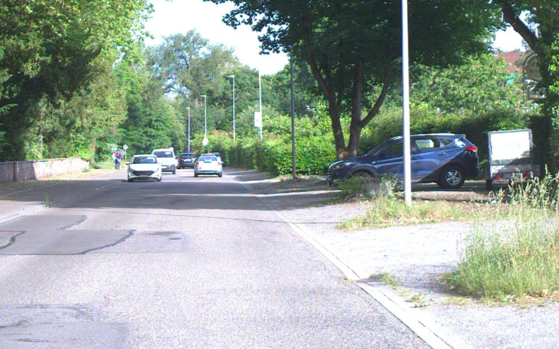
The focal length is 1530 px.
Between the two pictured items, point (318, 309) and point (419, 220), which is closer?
point (318, 309)

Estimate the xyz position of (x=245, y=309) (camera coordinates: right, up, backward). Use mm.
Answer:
(-321, -1260, -14309)

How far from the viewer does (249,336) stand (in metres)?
12.2

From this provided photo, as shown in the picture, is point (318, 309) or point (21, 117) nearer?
point (318, 309)

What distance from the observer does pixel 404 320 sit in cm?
1342

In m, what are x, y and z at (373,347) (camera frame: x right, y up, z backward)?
(0.71, -1.31, -11.71)

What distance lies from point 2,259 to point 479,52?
37868mm

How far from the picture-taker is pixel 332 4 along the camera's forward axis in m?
58.6

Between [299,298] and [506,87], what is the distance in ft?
172

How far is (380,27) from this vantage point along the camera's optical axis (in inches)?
2093

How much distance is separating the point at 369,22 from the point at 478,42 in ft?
13.4

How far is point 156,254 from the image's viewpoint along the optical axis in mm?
21609

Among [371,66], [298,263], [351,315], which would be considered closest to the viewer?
[351,315]

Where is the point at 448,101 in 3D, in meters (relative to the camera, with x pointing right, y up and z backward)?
(7.25, 3.09, -66.02)

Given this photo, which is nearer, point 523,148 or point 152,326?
point 152,326

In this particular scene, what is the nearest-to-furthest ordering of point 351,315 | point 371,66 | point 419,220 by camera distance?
point 351,315, point 419,220, point 371,66

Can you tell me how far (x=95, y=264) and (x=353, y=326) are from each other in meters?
7.39

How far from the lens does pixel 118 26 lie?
258 ft

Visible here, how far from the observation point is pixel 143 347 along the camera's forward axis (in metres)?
11.6

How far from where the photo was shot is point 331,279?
17.8 meters

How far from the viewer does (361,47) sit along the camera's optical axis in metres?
54.1

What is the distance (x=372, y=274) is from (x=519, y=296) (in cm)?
453

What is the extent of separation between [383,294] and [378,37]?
128 feet
